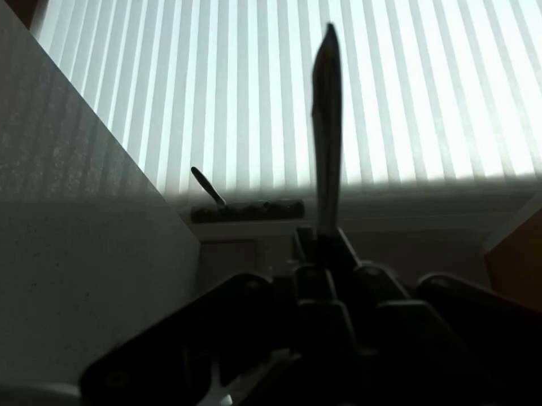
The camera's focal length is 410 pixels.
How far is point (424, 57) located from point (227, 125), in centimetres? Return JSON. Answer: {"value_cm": 49.9}
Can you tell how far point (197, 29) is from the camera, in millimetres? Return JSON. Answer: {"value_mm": 1163}
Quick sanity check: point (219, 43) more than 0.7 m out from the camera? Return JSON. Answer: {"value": true}
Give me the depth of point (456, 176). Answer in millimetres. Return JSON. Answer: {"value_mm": 897}
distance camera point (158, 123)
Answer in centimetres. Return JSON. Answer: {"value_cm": 105.0}
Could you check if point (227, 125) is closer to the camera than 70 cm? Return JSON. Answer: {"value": false}
